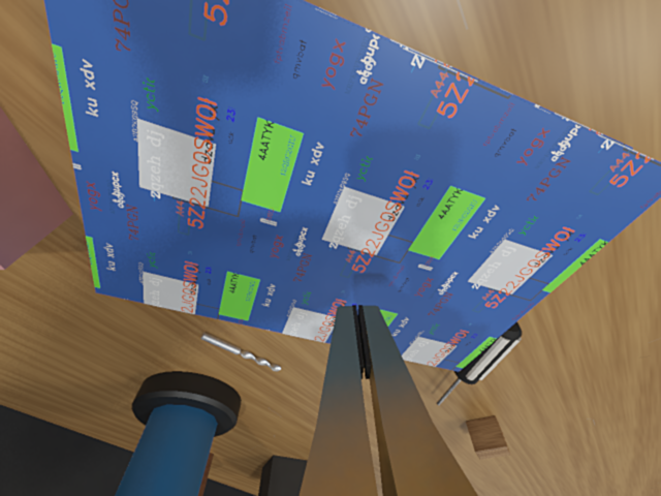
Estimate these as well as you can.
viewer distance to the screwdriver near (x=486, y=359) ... 20.6cm
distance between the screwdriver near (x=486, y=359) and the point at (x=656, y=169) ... 13.9cm
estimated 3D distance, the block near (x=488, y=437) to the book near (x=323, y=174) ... 31.4cm
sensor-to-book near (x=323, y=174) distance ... 11.7cm
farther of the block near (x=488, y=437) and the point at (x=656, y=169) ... The block near (x=488, y=437)
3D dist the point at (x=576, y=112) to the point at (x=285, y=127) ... 12.1cm
